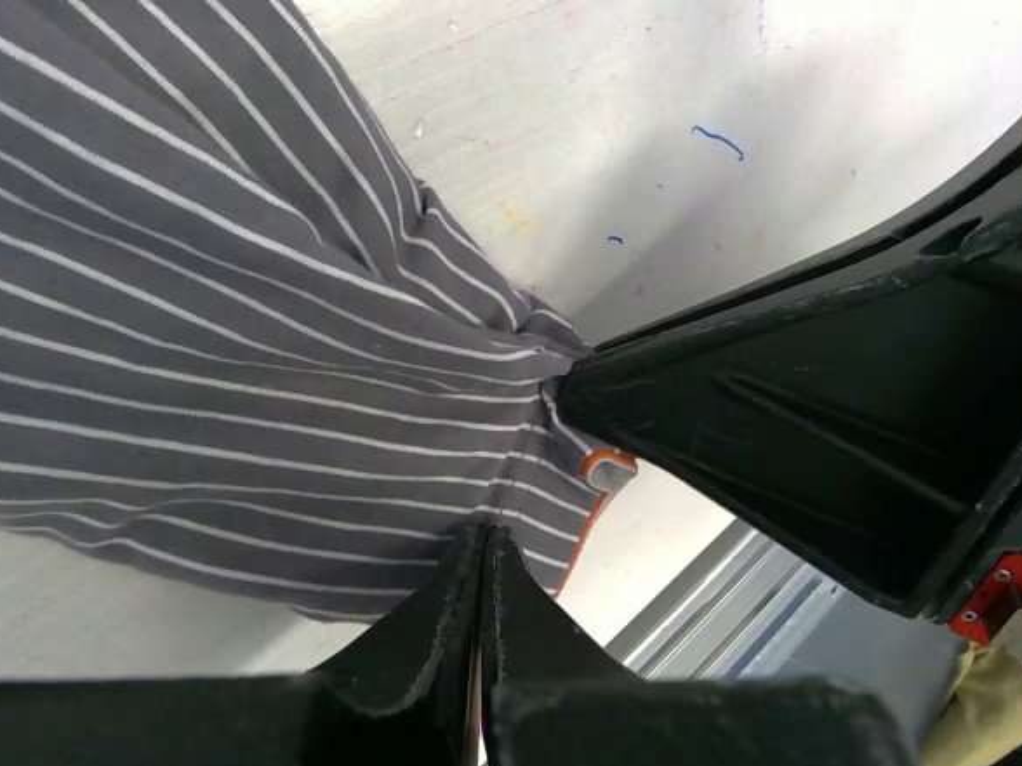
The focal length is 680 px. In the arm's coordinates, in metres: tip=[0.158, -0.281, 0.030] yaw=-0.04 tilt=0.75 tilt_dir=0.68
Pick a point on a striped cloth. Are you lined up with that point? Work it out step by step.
Striped cloth: pixel (251, 374)
Going straight down, the gripper lands at: (439, 493)
Gap right in the picture ~ -0.043 m
Gap up in the picture ~ 0.042 m
Picture right, in the arm's axes = (cos(yaw), sin(yaw)) = (cos(-0.04), sin(-0.04)) = (0.999, -0.040)
Picture up, in the arm's axes = (-sin(yaw), cos(yaw)) = (0.040, 0.999)
Move = gap right * picture right + gap up * picture up = -0.043 * (0.999, -0.040) + 0.042 * (0.040, 0.999) = (-0.041, 0.044) m
Target = tip + move = (0.158, -0.281) + (-0.041, 0.044) = (0.117, -0.237) m
Length of the move = sqrt((-0.041)**2 + 0.044**2) = 0.060 m
Lined up (within 0.02 m)? 0.060 >= 0.02, so no
